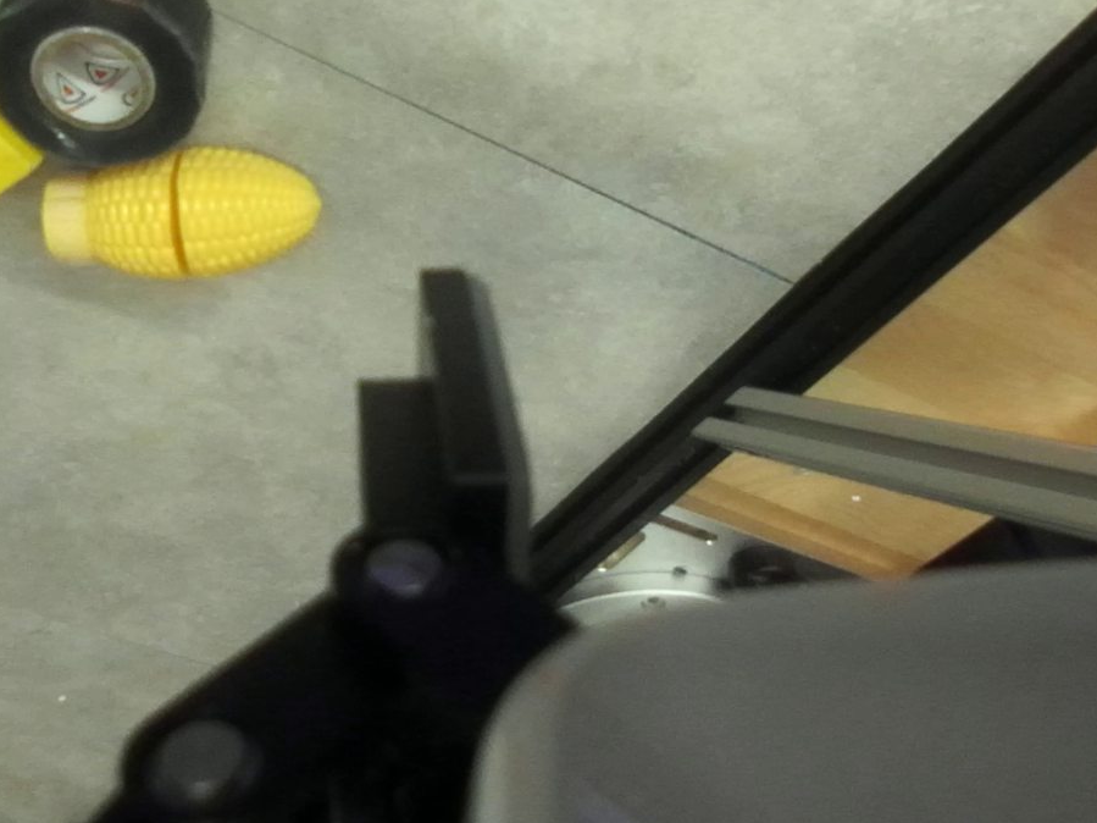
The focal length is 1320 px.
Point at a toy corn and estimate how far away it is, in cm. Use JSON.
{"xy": [183, 215], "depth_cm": 36.7}
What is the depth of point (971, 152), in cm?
37.6
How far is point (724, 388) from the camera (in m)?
0.44
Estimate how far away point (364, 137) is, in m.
0.39
